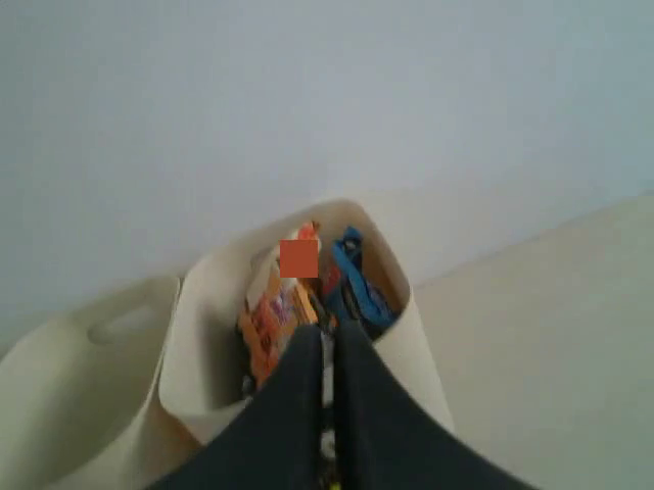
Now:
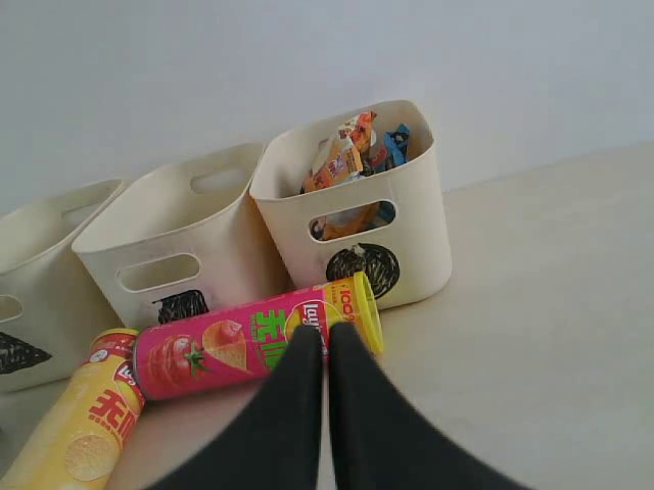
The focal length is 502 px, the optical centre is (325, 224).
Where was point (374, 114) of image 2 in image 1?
[316, 225]
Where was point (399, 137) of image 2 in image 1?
[349, 244]
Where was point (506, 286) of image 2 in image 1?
[532, 456]
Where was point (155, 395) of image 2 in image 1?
out of view
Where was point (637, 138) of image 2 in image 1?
[618, 200]
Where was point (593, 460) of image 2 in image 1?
out of view
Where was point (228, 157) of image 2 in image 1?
[135, 295]
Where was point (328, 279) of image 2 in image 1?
out of view
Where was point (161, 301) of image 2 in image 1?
out of view
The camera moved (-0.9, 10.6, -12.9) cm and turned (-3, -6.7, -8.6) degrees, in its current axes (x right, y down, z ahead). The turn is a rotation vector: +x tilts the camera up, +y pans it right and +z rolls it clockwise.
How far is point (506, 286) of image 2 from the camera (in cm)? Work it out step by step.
Match in image 1: (532, 456)
Lens distortion: small
With the camera's turn undone = (532, 456) rotated by (3, 6.7, 8.6) degrees = (561, 469)
Disparity in y = 469 − 286 = 183 px
Pixels from centre = 469 − 224 = 245 px
Depth = (focal length × move down − pixels from centre × move ahead) / disparity = (502 × 10.6 − 245 × (-12.9)) / 183 = (5321.2 − (-3160.5)) / 183 = 8481.7 / 183 = 46.3 cm
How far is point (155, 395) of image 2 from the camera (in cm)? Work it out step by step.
Match in image 1: out of view, so can't triangulate
Depth ≈ 43.8 cm
